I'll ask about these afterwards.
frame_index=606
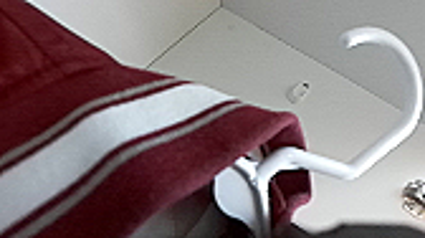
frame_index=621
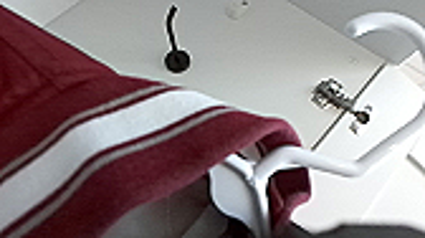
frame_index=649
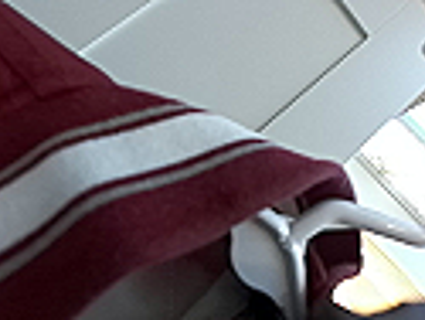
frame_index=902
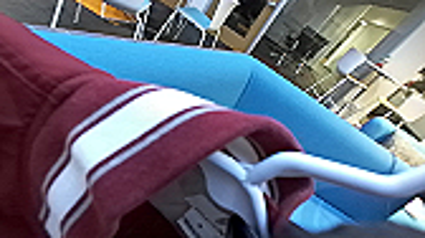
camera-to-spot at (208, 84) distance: 0.70 meters
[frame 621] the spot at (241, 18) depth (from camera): 0.43 meters
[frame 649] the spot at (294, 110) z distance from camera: 0.35 meters
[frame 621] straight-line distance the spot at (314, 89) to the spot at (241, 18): 0.19 meters
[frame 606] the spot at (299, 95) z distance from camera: 0.41 meters
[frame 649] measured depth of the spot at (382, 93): 0.38 meters
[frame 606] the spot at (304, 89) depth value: 0.42 meters
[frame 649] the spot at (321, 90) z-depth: 0.36 meters
